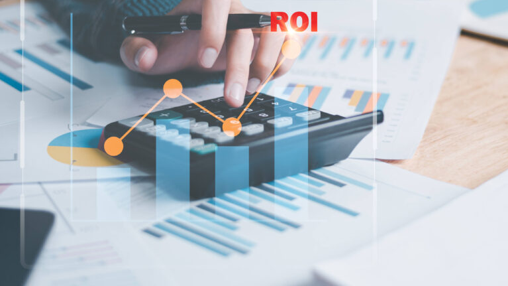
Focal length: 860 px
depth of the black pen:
57.1 cm
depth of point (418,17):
76.5 cm
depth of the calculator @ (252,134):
52.0 cm
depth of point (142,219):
49.1 cm
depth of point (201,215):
49.6 cm
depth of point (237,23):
56.8 cm
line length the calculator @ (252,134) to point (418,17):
28.9 cm
